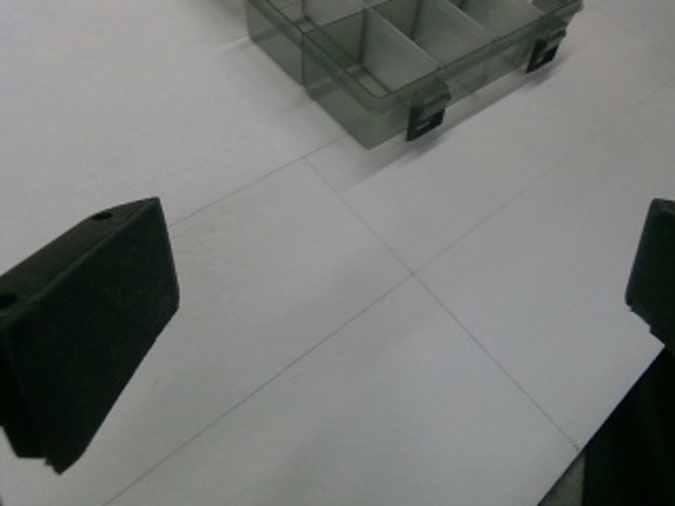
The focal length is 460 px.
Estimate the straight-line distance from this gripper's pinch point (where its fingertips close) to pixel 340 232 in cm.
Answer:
13.1

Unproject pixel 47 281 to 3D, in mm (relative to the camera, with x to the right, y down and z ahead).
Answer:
(-38, 4, 64)

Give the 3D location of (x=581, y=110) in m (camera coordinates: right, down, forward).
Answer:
(0.168, -0.099, 0.303)

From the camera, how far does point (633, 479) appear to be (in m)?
0.185

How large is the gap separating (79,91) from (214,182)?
0.103 m

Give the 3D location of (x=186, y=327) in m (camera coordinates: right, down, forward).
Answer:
(-0.066, 0.033, 0.206)

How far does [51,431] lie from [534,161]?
0.910 feet

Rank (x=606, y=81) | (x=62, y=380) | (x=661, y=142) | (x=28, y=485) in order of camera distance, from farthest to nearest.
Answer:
1. (x=606, y=81)
2. (x=661, y=142)
3. (x=28, y=485)
4. (x=62, y=380)

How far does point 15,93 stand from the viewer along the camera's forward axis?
26.8 cm

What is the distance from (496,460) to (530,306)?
77 millimetres

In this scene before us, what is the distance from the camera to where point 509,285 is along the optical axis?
0.751 ft

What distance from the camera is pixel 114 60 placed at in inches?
11.39

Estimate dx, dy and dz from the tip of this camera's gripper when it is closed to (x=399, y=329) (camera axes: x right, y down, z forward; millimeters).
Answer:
(17, 41, 106)

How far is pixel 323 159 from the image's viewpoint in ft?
0.860

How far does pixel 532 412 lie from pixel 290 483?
0.108 metres

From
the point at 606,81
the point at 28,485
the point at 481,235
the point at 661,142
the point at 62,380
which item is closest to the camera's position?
the point at 62,380

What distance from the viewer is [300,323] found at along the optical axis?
0.211 metres

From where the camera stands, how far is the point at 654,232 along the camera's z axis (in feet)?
0.258

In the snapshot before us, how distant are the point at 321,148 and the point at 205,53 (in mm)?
107

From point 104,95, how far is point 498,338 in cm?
25.6

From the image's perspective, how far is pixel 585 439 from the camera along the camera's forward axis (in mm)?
192

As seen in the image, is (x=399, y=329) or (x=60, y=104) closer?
(x=399, y=329)

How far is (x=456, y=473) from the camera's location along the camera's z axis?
0.183 meters

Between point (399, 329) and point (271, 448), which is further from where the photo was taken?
point (399, 329)

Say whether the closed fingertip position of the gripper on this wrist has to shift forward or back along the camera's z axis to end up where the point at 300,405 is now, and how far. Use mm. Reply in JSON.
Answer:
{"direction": "forward", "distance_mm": 85}

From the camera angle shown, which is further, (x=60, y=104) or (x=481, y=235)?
(x=60, y=104)

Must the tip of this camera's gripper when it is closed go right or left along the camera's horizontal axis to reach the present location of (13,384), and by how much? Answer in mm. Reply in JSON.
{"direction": "left", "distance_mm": 52}
